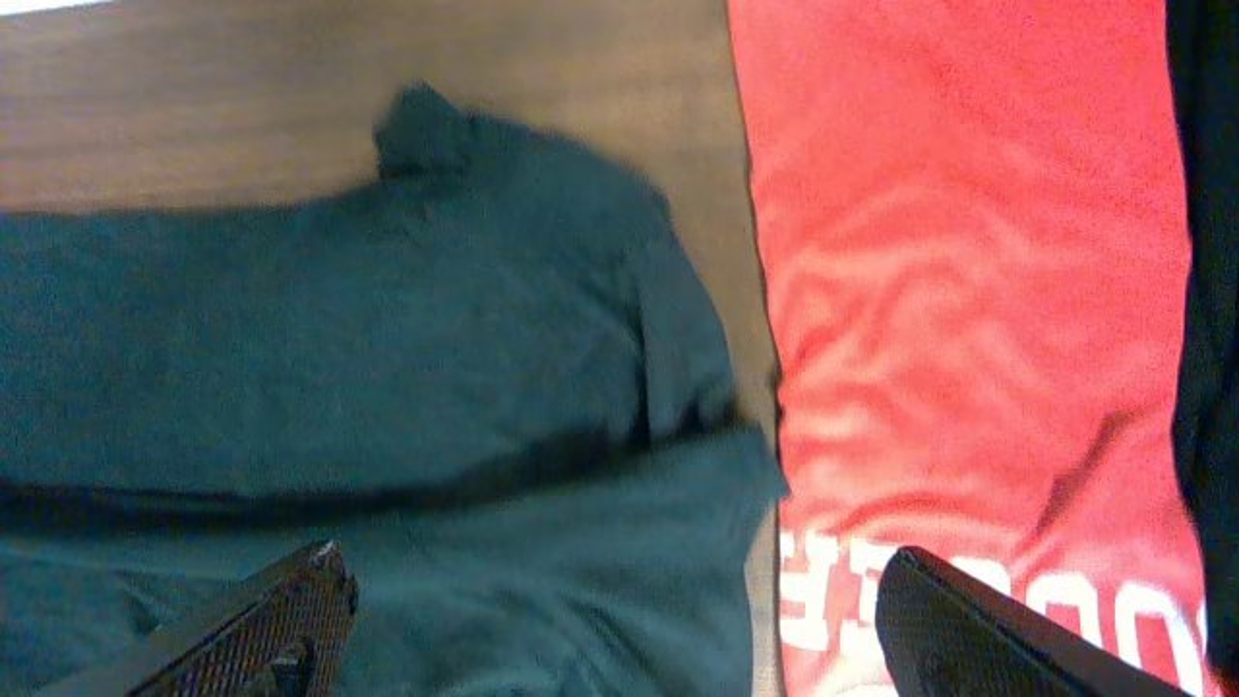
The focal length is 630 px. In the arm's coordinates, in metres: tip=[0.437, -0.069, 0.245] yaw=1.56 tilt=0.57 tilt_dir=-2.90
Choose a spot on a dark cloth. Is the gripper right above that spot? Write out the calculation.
Dark cloth: pixel (401, 368)
Going straight down, the gripper lands at: (684, 469)
Gap right in the image ≈ -0.170 m
Gap up in the image ≈ 0.054 m
Image right, in the arm's axes = (cos(yaw), sin(yaw)) = (cos(1.56), sin(1.56)) = (0.011, 1.000)
Image up, in the arm's axes = (-sin(yaw), cos(yaw)) = (-1.000, 0.011)
Move = gap right × image right + gap up × image up = -0.170 × (0.011, 1.000) + 0.054 × (-1.000, 0.011) = (-0.056, -0.169) m
Goal = tip + move = (0.437, -0.069) + (-0.056, -0.169) = (0.381, -0.238) m
Length of the move = √((-0.056)² + (-0.169)²) = 0.178 m
Lined up (within 0.02 m)? 0.178 ≥ 0.02, so no
